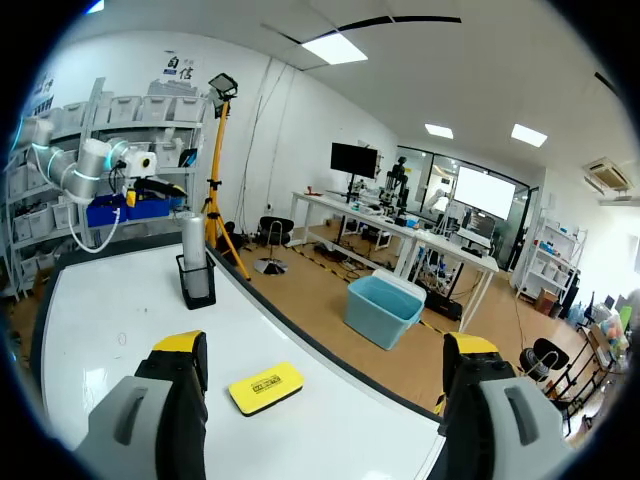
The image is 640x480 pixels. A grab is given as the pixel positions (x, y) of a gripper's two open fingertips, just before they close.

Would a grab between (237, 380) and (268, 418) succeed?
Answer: Yes

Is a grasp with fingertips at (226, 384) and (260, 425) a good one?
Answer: No

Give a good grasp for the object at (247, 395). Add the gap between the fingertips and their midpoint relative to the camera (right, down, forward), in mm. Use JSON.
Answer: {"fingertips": [[254, 372], [286, 411]], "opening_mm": 85, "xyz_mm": [-83, 218, 250]}

